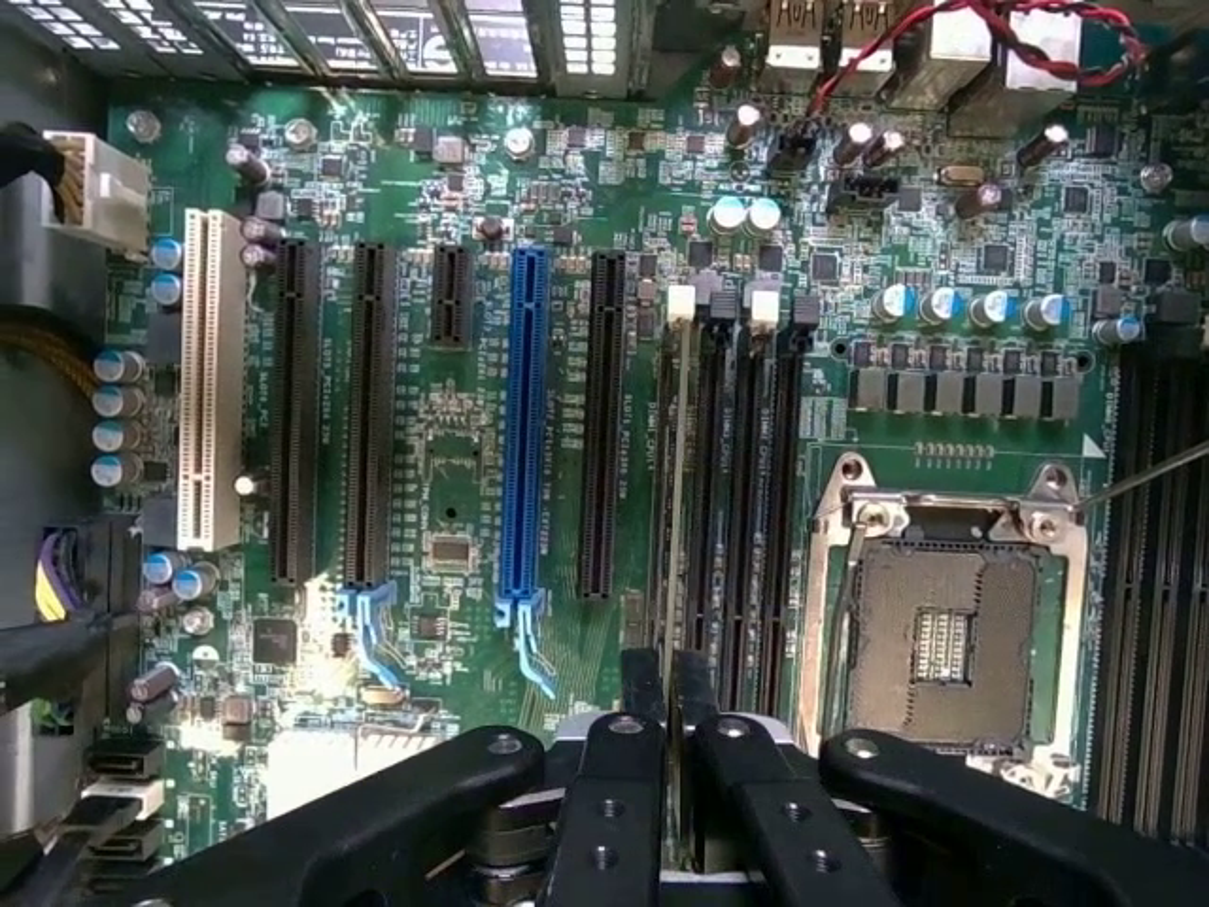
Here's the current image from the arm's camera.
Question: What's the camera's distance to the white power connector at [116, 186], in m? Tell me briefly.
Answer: About 0.18 metres from the camera.

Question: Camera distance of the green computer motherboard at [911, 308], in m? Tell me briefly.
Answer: Its depth is about 0.20 metres.

